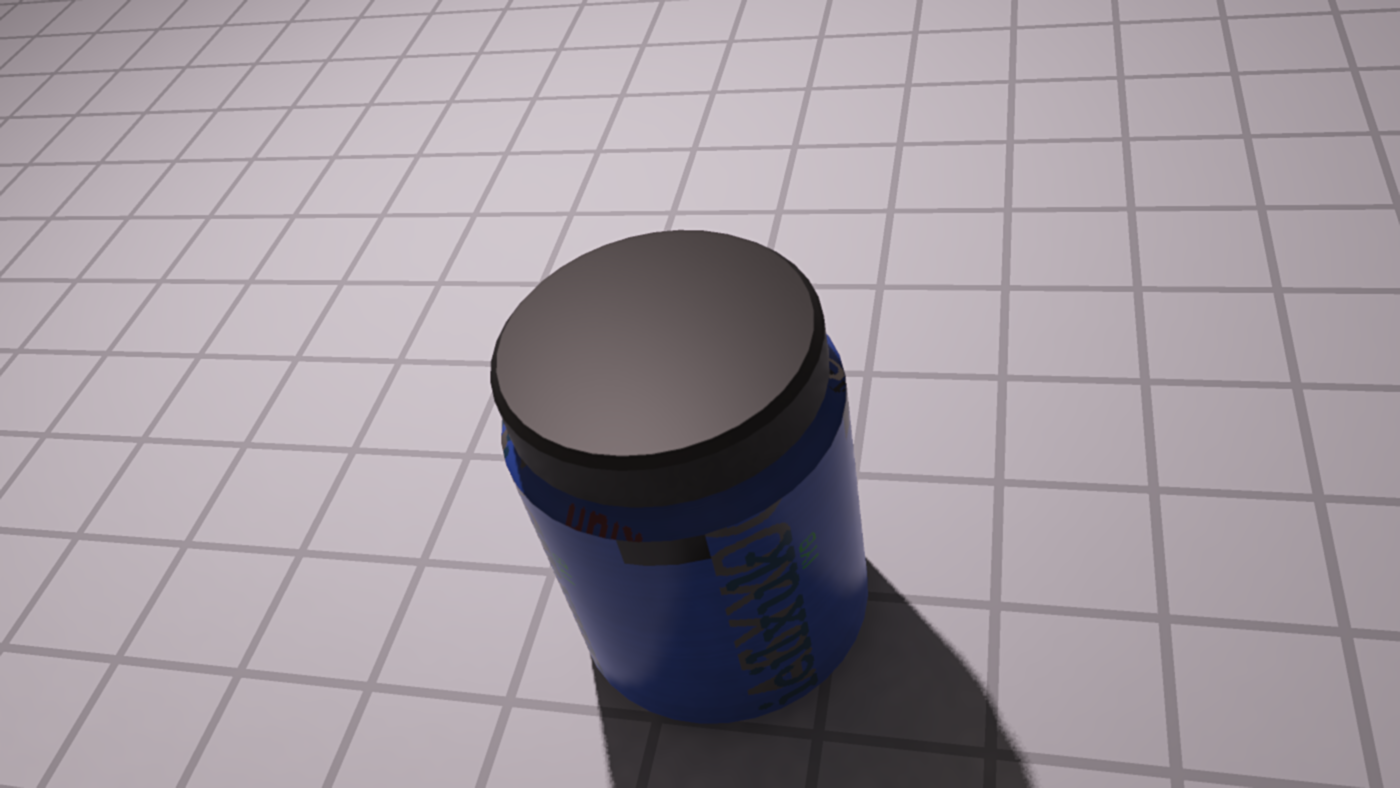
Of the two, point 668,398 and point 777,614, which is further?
point 777,614

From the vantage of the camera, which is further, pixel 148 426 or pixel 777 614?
pixel 148 426

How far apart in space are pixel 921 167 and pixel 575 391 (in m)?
0.23

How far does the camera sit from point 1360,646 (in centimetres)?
26.6

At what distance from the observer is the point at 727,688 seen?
262mm

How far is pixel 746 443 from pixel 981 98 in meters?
0.28

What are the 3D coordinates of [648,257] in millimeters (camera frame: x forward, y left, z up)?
(249, 11, 30)

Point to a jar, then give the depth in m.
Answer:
(689, 469), 0.211 m

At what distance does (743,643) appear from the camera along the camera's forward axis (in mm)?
250

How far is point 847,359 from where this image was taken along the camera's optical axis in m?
0.36

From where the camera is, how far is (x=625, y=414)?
0.22m

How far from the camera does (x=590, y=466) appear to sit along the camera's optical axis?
21.3 cm

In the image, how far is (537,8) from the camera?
0.55m

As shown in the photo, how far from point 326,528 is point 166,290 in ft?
0.52

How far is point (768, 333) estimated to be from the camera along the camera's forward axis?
0.744 ft

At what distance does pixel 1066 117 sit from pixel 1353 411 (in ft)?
0.53

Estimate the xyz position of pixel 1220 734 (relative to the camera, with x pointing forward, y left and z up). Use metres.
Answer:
(0.258, -0.117, -0.076)
